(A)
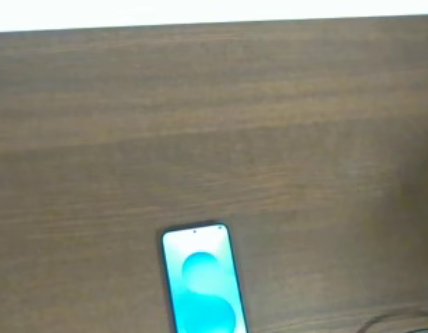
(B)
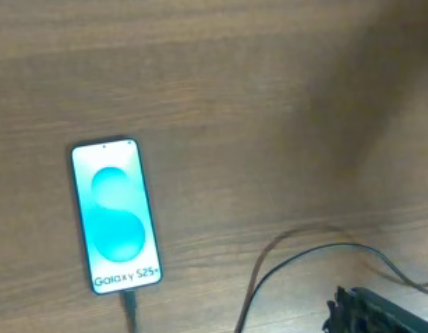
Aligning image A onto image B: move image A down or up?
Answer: up
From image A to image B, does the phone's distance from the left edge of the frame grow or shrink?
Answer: shrink
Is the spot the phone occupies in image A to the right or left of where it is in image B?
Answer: right
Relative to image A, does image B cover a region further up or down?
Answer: down
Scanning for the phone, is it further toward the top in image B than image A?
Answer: yes
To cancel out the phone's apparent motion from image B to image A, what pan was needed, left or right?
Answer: right
